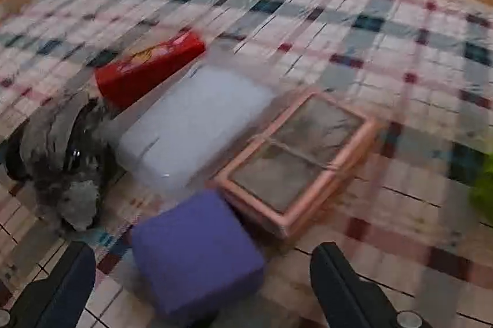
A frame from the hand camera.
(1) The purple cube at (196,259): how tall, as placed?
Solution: 22 millimetres
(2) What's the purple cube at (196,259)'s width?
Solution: 38 millimetres
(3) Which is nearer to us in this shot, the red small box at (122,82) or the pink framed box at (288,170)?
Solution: The pink framed box
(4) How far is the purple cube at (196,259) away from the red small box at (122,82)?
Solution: 108 millimetres
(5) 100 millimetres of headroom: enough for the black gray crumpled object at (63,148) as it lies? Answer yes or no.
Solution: Yes
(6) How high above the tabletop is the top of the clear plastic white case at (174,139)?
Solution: 24 millimetres
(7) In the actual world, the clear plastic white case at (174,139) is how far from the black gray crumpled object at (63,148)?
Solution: 47 millimetres
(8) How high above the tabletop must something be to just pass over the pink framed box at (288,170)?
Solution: 19 millimetres
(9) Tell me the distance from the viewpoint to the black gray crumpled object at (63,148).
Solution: 132 millimetres
